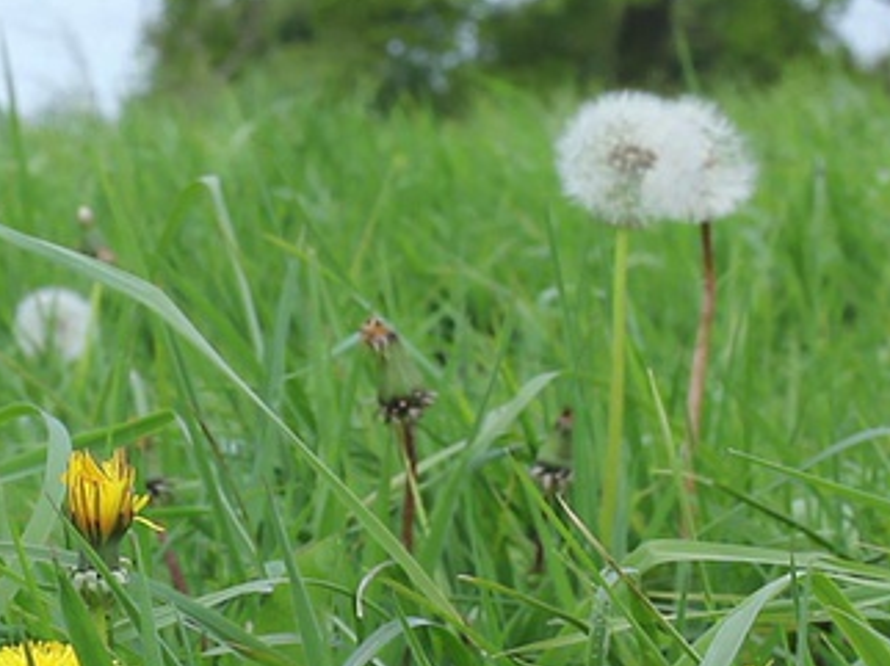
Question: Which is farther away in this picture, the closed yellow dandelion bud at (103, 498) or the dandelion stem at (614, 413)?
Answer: The dandelion stem.

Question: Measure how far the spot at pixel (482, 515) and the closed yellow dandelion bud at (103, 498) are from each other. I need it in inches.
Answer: Estimated: 10.3 in.

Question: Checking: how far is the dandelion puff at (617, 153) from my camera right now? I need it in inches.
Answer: Its depth is about 35.0 in.

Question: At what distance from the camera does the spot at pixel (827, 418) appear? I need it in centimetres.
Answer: The camera is 98.8 cm from the spot at pixel (827, 418).

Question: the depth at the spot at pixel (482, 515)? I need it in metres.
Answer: I'd estimate 0.848 m.

